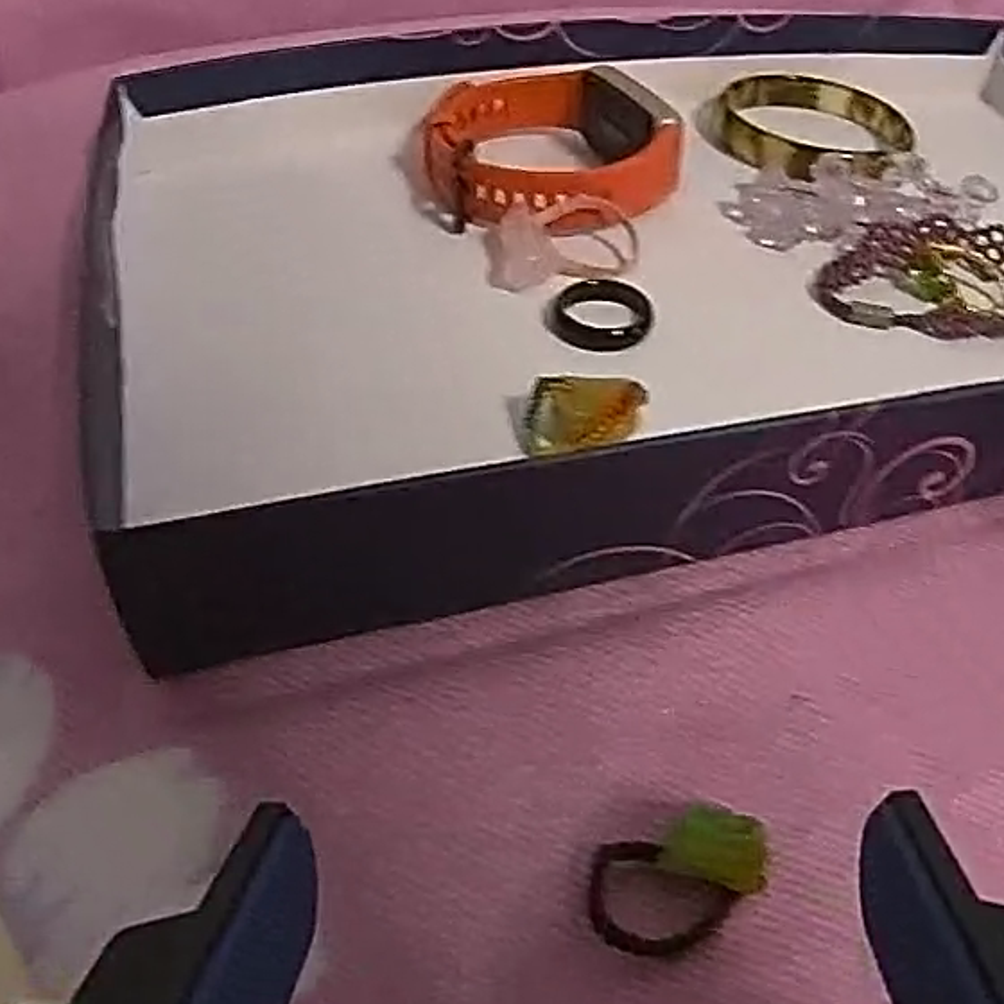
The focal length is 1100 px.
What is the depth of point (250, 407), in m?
0.21
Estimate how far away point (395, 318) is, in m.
0.23
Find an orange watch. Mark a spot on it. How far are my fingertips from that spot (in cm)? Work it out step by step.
Where the fingertips would meet: at (581, 825), depth ≈ 13.1 cm
Orange watch: at (628, 122), depth ≈ 27.4 cm
Ahead = object depth - fingertip depth = 27.4 - 13.1 = 14.3 cm
Right of the fingertips ≈ 1.2 cm
Down from the fingertips ≈ -14.3 cm
Distance = √(ahead² + right² + down²) = √(14.3² + 1.2² + (-14.3)²) = 20.3 cm
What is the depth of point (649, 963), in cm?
13.9
